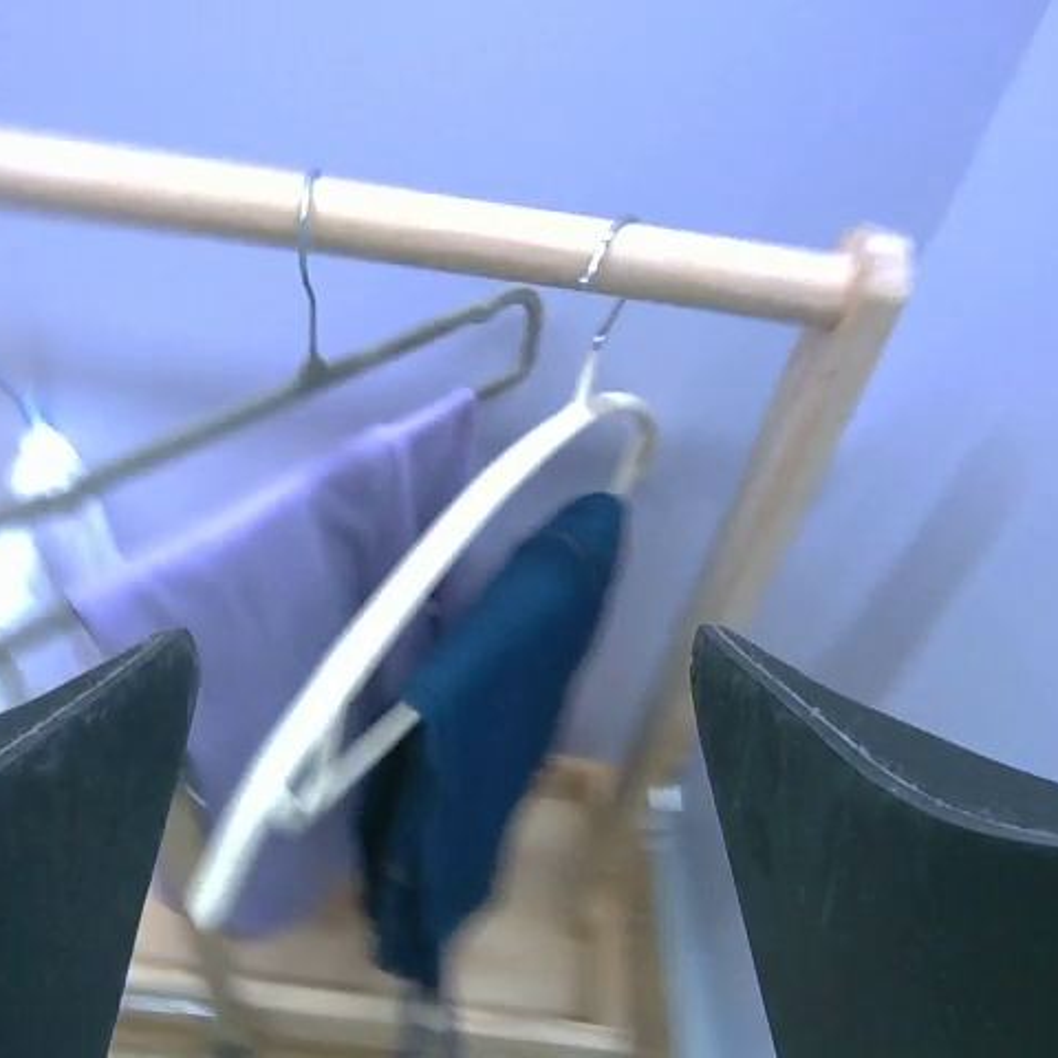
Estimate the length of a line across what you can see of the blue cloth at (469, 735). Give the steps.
Physical size ≈ 25.9 cm
Edges: (379, 962), (559, 512)
Size in the image = √((559 − 379)² + (962 − 512)²) = 485 px
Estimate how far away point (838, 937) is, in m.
0.09
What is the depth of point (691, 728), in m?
0.52
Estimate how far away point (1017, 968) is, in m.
0.06
